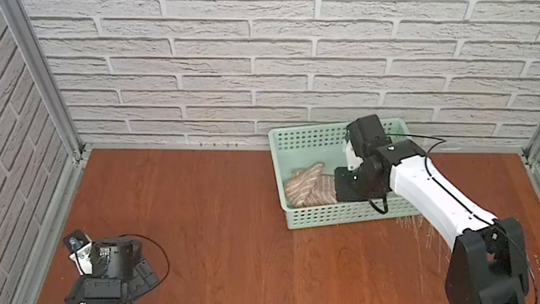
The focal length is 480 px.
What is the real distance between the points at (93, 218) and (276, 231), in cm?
42.0
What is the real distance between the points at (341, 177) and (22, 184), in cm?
67.7
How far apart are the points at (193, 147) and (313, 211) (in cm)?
39.8
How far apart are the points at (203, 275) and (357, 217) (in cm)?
36.1
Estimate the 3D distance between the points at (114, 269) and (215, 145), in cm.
65.7
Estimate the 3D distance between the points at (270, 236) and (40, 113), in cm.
60.2
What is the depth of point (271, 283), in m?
0.99
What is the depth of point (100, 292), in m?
0.66
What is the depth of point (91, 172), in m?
1.20
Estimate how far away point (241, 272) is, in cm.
101.2
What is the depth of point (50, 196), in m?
1.17
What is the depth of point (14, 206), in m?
0.99
